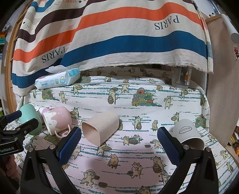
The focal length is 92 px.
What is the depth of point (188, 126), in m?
0.177
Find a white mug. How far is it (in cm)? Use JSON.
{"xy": [188, 134], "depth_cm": 15.4}
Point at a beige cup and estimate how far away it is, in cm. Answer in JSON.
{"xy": [100, 128], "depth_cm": 21.8}
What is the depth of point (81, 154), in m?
0.193
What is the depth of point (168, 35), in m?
0.224
